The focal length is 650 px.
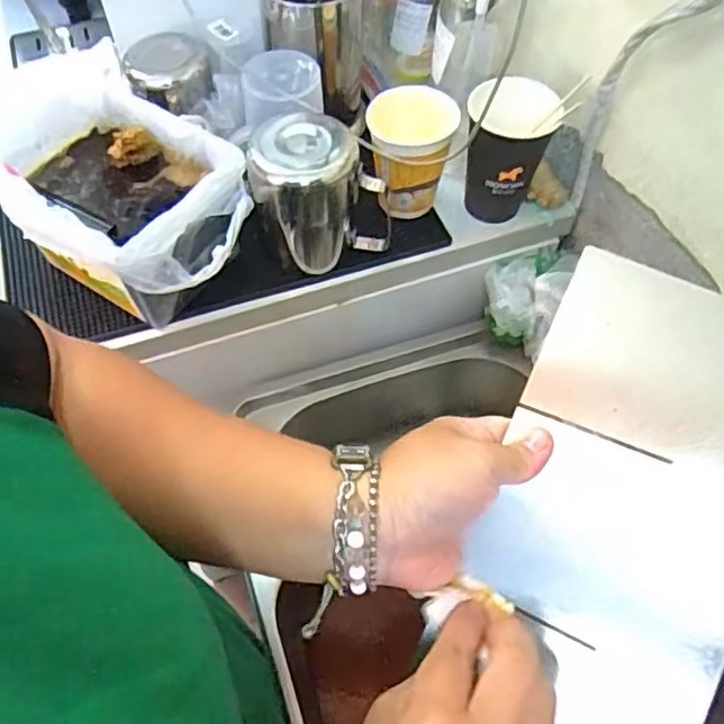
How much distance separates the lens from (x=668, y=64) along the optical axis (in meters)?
0.557

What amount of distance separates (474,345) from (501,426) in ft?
1.387

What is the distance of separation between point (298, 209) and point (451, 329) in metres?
0.256

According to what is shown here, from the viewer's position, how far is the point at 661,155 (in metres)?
0.593

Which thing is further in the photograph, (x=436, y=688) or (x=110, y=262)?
(x=110, y=262)

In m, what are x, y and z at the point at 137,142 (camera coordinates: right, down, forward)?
(-0.212, -0.208, 0.614)

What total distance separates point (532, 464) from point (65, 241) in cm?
40.4

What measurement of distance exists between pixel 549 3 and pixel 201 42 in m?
0.360

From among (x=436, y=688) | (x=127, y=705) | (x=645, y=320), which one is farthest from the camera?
(x=645, y=320)

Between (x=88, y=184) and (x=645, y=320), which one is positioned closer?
(x=645, y=320)

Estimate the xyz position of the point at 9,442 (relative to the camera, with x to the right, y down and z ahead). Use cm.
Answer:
(-11.7, 2.7, 21.2)

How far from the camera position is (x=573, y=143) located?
71.5 centimetres

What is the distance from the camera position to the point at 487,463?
30.3 cm

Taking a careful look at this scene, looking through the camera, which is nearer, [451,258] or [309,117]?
[309,117]

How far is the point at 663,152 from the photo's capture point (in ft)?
1.936

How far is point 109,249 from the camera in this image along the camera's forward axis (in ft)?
1.671

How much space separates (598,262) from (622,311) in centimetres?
2.9

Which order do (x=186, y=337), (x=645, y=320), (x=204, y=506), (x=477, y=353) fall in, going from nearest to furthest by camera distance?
(x=204, y=506) < (x=645, y=320) < (x=186, y=337) < (x=477, y=353)

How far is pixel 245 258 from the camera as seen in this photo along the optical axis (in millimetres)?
642

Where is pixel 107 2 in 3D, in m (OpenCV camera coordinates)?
(-0.263, -0.371, 0.671)

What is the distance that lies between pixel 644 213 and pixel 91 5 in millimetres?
806

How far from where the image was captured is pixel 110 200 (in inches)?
23.71

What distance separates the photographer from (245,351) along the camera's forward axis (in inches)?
26.94
